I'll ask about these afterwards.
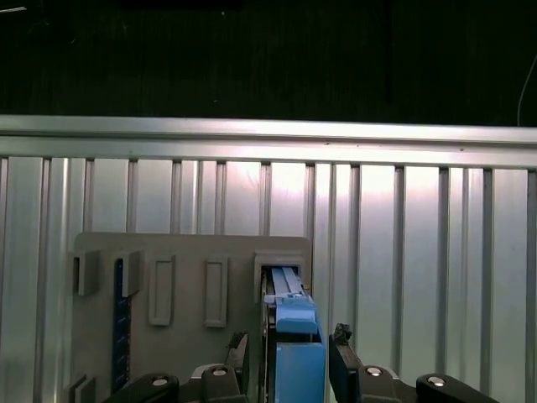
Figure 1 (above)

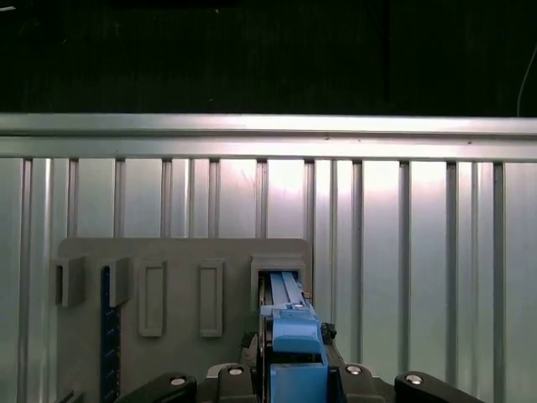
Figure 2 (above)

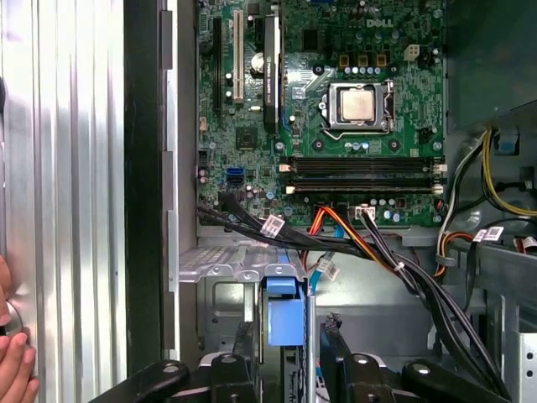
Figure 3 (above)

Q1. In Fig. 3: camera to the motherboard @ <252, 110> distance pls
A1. about 0.325 metres

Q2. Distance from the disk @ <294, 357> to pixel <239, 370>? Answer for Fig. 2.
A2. about 0.022 metres

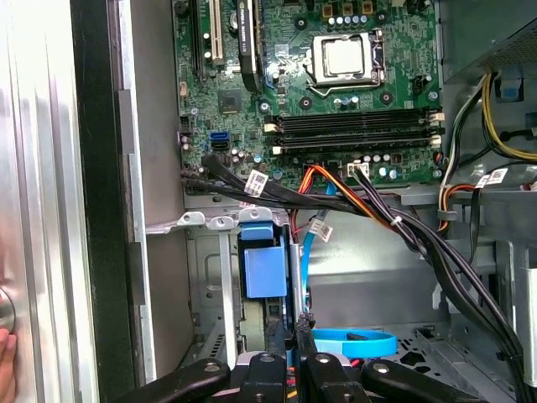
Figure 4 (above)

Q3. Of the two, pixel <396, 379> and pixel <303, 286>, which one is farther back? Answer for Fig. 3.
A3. pixel <303, 286>

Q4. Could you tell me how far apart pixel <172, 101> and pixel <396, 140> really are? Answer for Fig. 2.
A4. about 0.939 metres

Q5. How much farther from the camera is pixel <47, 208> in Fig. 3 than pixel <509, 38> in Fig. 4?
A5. 0.124 metres

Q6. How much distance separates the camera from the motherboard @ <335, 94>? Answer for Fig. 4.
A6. about 0.309 metres

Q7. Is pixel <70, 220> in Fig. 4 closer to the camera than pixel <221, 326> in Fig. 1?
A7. no

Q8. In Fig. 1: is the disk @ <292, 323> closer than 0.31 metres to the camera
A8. yes

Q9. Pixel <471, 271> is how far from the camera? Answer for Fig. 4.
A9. about 0.228 metres

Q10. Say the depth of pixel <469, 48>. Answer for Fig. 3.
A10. about 0.298 metres

